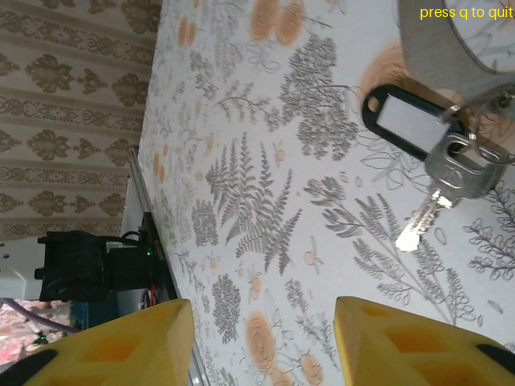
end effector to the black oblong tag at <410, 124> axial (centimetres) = 7
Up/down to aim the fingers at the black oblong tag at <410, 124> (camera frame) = up
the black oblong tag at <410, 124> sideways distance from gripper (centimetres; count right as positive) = 6
